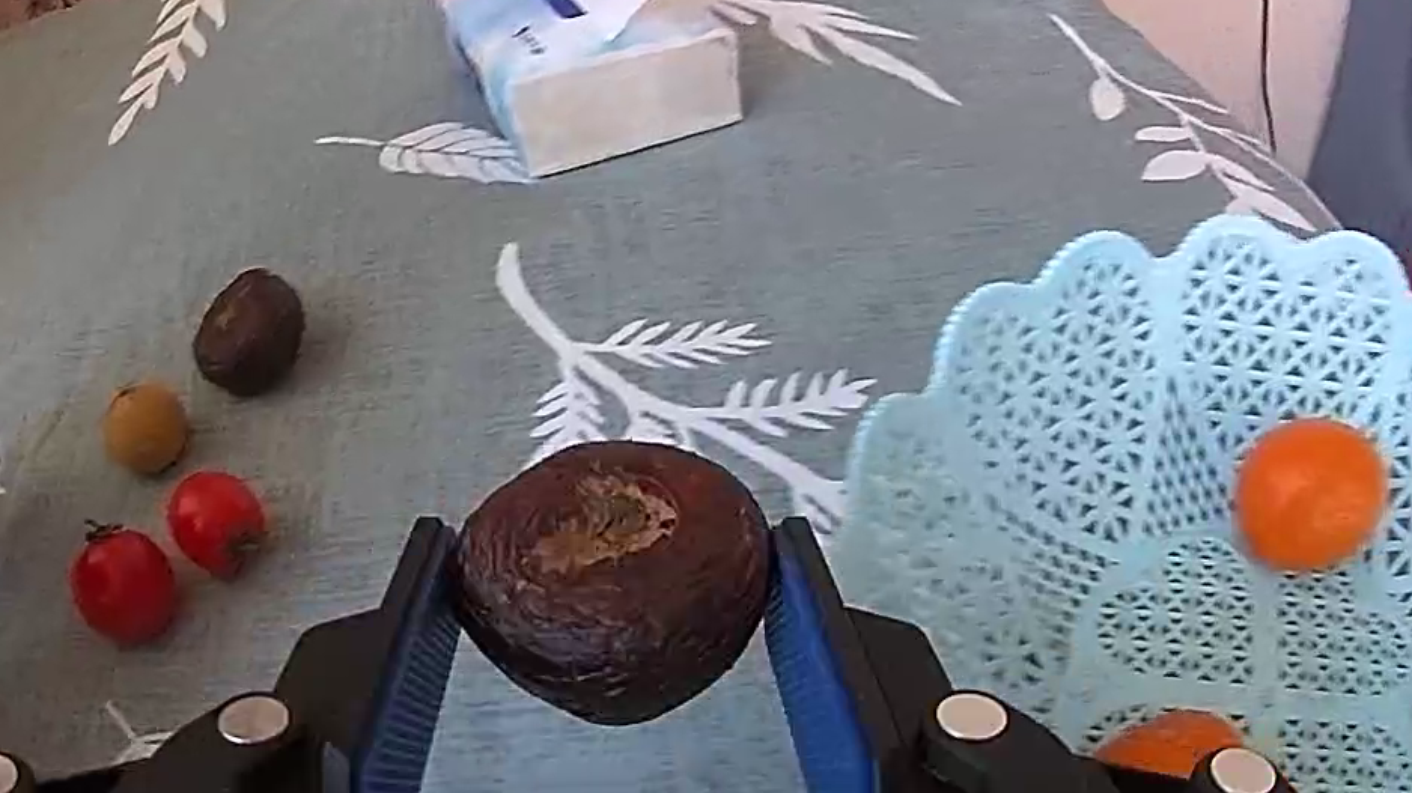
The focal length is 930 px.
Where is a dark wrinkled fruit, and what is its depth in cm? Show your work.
Pixel: (617, 560)
Edges: (461, 583), (766, 583)
Span in pixels = 766 - 461 = 305 px
Actual span ≈ 3.7 cm
Distance = focal length × actual span / span in pixels = 930 × 3.7 / 305 = 11.3 cm
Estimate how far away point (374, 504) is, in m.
0.242
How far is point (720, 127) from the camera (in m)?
0.364
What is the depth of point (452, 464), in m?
0.250
